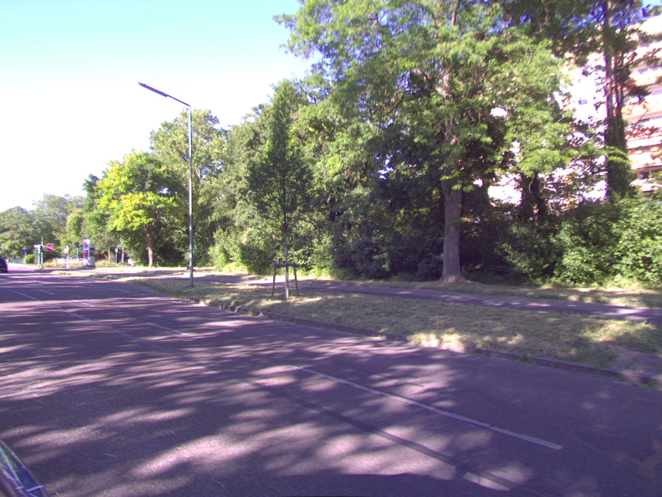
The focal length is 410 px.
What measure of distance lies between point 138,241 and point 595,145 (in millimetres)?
47796

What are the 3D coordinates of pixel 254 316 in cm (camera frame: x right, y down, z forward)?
(-225, 193, 1216)

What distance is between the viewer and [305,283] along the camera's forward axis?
22055 mm

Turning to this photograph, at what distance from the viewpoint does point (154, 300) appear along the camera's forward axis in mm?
16692

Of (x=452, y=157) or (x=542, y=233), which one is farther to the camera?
(x=542, y=233)

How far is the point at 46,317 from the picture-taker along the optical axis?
10.6m

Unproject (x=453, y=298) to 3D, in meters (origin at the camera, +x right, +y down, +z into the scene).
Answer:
(4.15, 1.65, 14.05)

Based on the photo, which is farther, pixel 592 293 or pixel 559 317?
pixel 592 293

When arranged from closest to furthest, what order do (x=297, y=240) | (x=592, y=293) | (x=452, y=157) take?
(x=452, y=157), (x=592, y=293), (x=297, y=240)

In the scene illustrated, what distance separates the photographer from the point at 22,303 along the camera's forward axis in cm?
1393

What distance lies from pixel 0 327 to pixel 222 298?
6879 millimetres

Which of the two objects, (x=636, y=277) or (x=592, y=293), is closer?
(x=592, y=293)

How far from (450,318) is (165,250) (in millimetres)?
48529

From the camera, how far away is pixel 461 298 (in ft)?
45.9

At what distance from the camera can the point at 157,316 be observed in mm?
11427

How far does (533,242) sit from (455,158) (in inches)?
278

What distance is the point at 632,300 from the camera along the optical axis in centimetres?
1194

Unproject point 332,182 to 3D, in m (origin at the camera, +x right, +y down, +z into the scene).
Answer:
(0.10, -4.16, 26.87)

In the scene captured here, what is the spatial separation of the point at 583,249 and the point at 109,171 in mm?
39646

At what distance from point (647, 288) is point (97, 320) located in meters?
18.6

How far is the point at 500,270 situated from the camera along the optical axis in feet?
63.2

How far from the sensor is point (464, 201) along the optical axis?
17331mm

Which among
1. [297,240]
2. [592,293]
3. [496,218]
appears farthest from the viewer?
[297,240]
